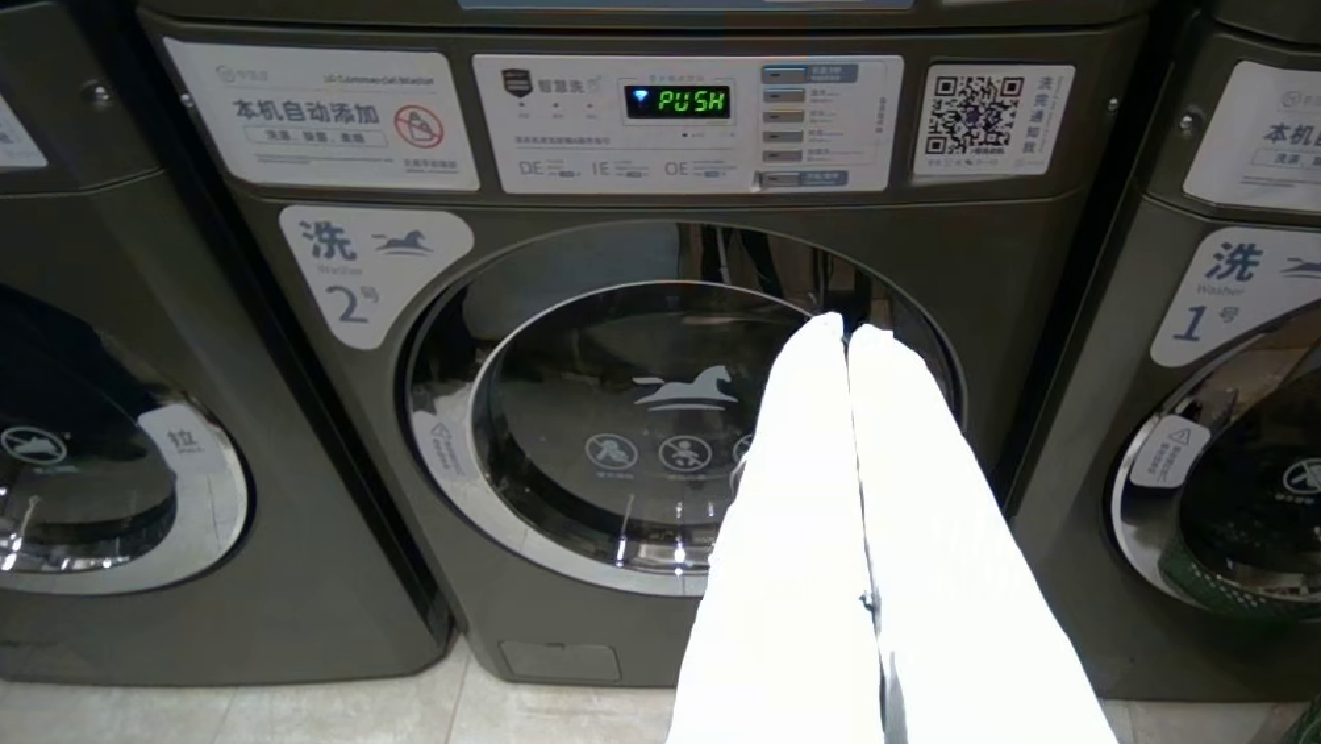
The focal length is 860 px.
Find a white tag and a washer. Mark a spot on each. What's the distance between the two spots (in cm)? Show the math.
White tag: at (324, 115), depth ≈ 57.8 cm
Washer: at (154, 547), depth ≈ 95.7 cm
Gap in the image plane ≈ 52.3 cm
Depth gap = 95.7 - 57.8 = 37.9 cm
Straight-line distance = √(gap in the image plane² + depth gap²) = √(52.3² + 37.9²) = 64.6 cm
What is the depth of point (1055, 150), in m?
0.623
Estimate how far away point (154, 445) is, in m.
0.852
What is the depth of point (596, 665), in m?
1.201
